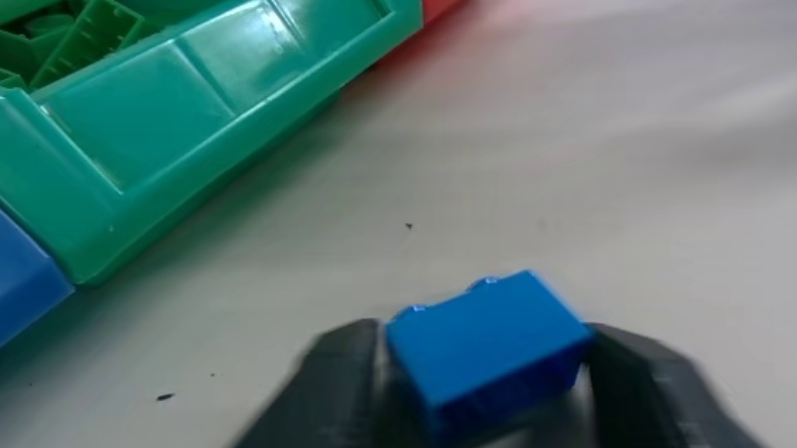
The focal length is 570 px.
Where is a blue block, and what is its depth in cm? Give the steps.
Position in the image: (485, 347)
Edges: (413, 385), (572, 312)
Size in pixels = √((572 − 413)² + (385 − 312)²) = 175 px
Actual size ≈ 3.2 cm
Depth = focal length × actual size / size in pixels = 570 × 3.2 / 175 = 10.4 cm
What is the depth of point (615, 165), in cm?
15.9
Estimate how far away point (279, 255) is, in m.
0.140
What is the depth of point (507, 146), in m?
0.170
